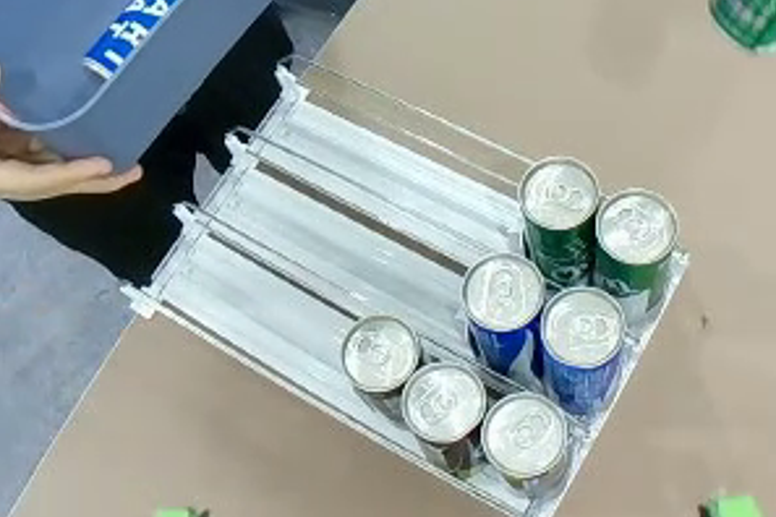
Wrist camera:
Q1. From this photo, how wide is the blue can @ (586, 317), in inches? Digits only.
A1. 1.8

